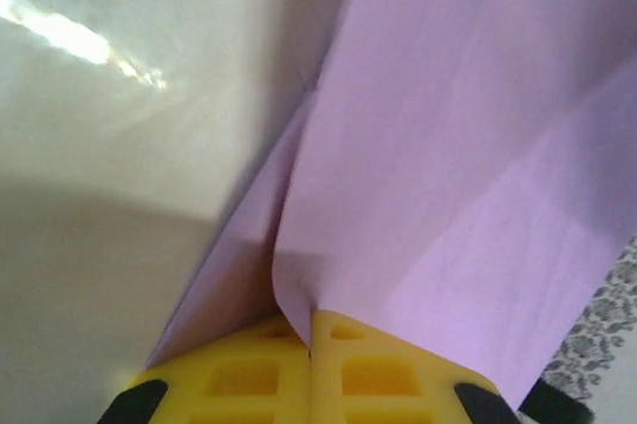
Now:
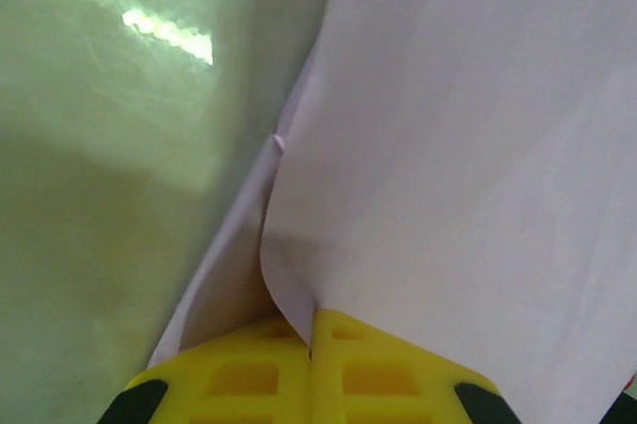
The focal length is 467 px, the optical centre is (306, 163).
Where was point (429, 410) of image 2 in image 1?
on the gripper
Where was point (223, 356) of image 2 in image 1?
on the gripper
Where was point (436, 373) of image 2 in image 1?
on the gripper
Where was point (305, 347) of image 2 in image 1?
on the gripper
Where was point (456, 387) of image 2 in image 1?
on the gripper
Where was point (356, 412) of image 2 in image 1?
on the gripper
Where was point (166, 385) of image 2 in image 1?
on the gripper
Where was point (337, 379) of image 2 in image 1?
on the gripper
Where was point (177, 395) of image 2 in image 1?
on the gripper
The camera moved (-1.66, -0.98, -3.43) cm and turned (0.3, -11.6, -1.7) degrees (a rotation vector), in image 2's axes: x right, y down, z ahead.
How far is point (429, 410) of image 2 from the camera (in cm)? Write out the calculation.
Same point in image 1: it moves with the camera, so can't triangulate
Estimated depth ~ 5.9 cm
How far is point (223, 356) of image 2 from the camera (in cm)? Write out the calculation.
Same point in image 1: it moves with the camera, so can't triangulate
Estimated depth ~ 7.2 cm
